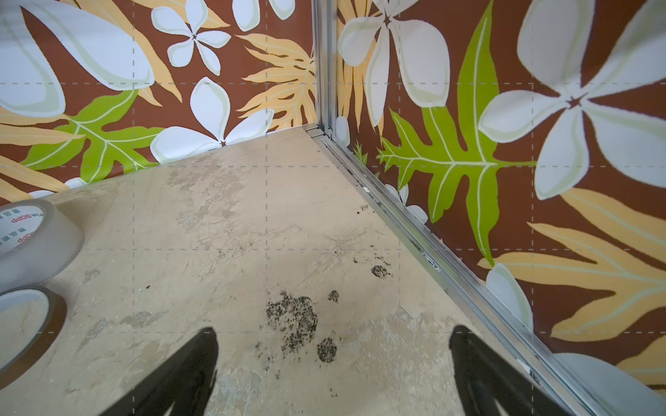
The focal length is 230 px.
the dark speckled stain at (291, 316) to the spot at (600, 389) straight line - 29.9 cm.
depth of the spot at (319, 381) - 20.1 cm.
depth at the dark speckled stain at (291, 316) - 23.6 cm.
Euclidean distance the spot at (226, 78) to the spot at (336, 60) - 20.1 cm.
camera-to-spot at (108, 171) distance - 40.2 cm.
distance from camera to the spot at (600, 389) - 21.9 cm.
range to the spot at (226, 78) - 40.4 cm.
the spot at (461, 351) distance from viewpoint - 8.4 cm.
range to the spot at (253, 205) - 33.7 cm.
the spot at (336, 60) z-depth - 44.4 cm.
